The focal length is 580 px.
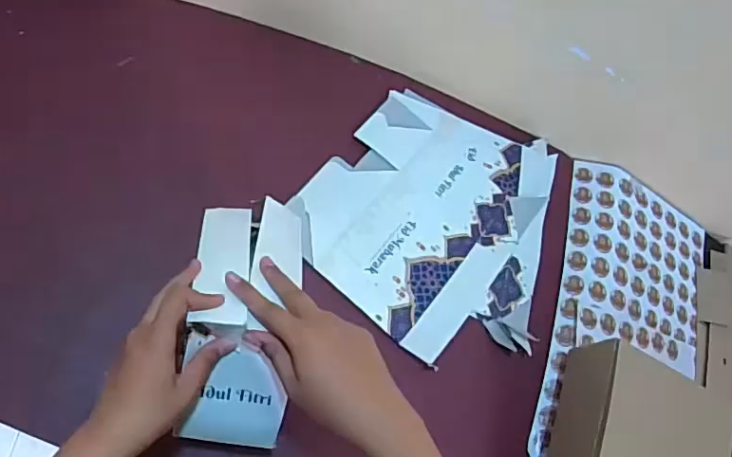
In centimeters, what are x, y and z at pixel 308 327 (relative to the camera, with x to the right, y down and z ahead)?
(-4.4, 7.5, 43.8)

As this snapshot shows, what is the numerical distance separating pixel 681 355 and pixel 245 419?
2.377 feet

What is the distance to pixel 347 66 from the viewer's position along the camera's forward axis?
84.0 cm

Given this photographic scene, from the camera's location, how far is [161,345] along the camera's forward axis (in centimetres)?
40.2

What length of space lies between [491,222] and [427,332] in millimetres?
196

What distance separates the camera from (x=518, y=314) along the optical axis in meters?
0.772

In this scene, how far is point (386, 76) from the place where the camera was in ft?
2.799

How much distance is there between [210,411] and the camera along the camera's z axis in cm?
48.1

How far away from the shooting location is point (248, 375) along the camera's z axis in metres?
0.480

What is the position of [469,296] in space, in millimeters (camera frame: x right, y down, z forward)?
(137, 84, 752)

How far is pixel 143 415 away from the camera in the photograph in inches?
15.21

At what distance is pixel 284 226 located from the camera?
1.877ft

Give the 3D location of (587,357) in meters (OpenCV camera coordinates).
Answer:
(0.291, 0.149, 0.696)

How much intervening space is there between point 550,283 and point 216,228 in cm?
50.2

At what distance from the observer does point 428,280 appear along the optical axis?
29.33 inches
